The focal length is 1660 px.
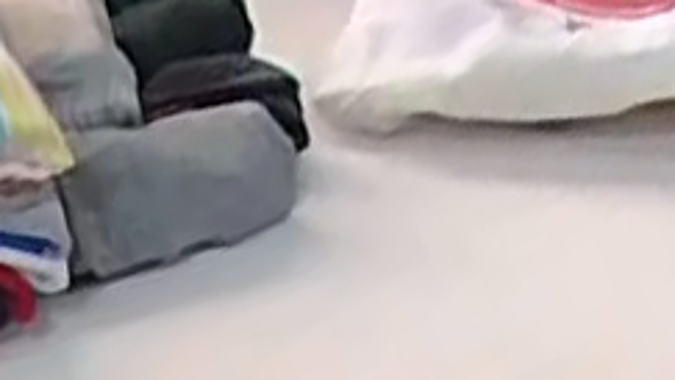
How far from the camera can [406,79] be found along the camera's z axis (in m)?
0.711

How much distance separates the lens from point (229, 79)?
2.275 ft

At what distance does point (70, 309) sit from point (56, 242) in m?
0.033

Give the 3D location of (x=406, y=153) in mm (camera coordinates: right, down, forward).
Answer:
(29, -15, 691)

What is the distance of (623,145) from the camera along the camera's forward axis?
704 mm

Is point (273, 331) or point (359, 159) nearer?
point (273, 331)

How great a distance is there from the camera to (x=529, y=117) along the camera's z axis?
70.9 centimetres

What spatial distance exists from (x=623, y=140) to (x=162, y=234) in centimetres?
21.3

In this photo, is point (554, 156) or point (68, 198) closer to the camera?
point (68, 198)

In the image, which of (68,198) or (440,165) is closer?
(68,198)

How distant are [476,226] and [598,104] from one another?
0.085 m

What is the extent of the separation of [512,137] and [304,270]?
4.87 inches

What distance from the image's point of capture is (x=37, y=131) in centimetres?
53.7

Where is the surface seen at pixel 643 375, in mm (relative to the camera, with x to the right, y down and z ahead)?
(125, 76, 685)

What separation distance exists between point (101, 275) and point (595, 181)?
219mm

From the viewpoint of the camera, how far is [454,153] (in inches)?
27.31

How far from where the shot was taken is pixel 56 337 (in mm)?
570

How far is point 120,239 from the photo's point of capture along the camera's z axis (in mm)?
597

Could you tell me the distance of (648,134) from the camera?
27.88 inches

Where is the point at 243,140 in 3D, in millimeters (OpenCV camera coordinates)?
(-36, -19, 632)

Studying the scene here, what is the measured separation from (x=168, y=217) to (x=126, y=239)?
18mm
